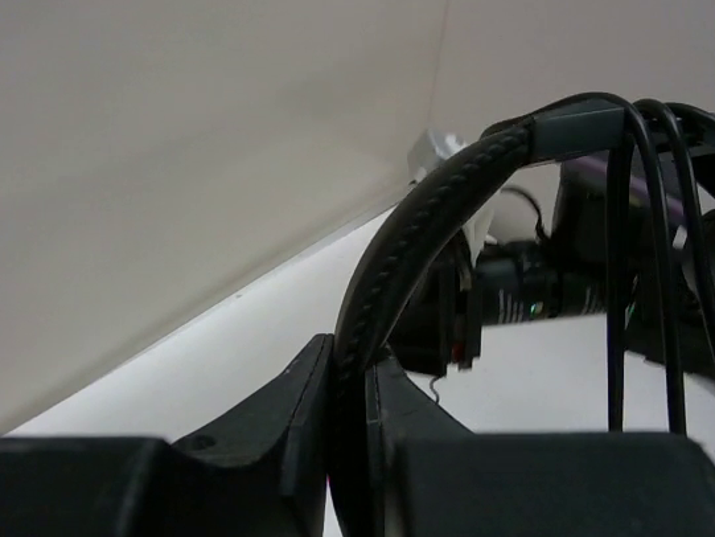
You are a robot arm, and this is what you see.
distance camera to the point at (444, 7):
81.1 cm.
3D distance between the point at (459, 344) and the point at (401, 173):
67.9 cm.
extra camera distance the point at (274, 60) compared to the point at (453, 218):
52.5 cm.
